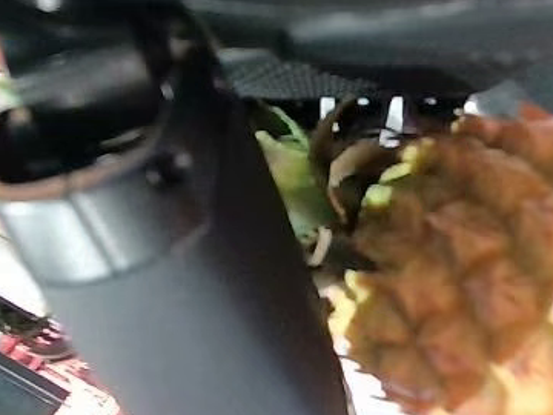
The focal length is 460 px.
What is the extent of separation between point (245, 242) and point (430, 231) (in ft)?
0.160

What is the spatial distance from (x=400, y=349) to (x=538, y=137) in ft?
0.182

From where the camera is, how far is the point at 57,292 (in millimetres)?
62

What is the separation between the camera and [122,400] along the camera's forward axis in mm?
74

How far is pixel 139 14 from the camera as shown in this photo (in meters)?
0.058

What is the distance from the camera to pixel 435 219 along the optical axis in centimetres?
9.6

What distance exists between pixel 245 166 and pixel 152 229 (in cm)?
1.5

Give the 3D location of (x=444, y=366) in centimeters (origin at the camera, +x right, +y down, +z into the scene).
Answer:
(3.5, 3.3, 9.2)

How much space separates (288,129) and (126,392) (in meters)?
0.078

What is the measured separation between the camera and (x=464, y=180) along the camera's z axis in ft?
0.321

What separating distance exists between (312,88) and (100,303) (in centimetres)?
4.5

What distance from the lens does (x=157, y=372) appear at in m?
0.070

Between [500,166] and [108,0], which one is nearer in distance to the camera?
[108,0]

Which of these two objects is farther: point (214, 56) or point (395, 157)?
point (395, 157)

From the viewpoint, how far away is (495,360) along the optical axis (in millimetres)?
88

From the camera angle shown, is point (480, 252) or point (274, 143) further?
point (274, 143)

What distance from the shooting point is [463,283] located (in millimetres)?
91

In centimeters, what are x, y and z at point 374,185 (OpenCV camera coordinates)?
(2.3, -0.5, 11.0)

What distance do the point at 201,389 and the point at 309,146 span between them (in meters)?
0.067

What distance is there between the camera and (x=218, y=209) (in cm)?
6.2

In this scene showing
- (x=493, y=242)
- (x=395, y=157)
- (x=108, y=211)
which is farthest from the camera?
(x=395, y=157)

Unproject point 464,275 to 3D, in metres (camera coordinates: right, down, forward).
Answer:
(0.038, 0.014, 0.091)

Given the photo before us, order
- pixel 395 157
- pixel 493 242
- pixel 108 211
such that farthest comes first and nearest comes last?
pixel 395 157, pixel 493 242, pixel 108 211
